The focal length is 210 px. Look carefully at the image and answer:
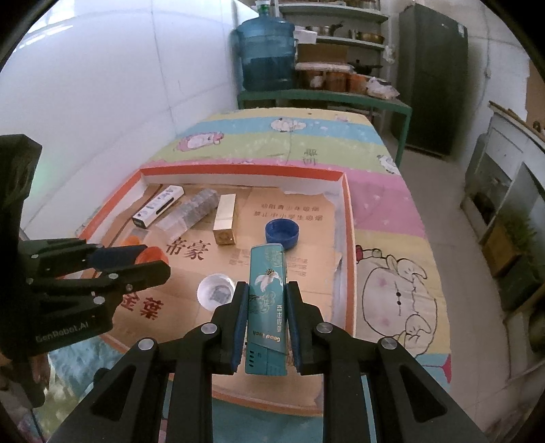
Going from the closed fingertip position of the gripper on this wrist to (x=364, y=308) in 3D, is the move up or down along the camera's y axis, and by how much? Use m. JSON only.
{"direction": "down", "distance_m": 0.023}

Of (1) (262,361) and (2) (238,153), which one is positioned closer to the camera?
(1) (262,361)

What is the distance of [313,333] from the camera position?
0.249 feet

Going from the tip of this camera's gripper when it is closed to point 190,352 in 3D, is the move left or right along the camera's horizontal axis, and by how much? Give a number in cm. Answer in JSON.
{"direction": "left", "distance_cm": 2.9}

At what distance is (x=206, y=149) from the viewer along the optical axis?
0.372 m

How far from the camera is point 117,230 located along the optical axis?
0.221m

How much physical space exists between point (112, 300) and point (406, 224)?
0.277 metres

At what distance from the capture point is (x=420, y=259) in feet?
0.560

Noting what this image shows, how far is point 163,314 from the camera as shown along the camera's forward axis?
0.152 m

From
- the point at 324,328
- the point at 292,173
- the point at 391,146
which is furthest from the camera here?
the point at 391,146

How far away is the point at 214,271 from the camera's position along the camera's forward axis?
0.177 metres

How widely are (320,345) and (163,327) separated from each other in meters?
0.132

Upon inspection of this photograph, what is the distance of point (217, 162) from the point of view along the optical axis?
32.7cm

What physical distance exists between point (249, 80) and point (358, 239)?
0.971 metres

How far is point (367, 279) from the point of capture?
0.538 ft

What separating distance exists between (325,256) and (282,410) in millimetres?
129

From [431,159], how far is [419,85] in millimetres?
696

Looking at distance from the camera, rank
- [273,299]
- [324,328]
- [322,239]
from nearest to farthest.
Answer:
[324,328] → [273,299] → [322,239]

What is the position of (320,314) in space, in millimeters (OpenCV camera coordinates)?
(24, 37, 90)

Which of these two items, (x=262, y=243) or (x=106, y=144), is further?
(x=106, y=144)

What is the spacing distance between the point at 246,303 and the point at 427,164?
1.952 meters

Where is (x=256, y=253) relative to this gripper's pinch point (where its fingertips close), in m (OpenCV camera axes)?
(-0.008, -0.024, 0.005)

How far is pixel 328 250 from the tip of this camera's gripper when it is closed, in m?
0.079

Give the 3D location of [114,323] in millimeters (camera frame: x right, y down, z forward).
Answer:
(-143, 83, 144)

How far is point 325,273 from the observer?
16.9cm

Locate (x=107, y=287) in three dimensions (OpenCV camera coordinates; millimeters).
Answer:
(-93, 31, 93)

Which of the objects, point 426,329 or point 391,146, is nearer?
point 426,329
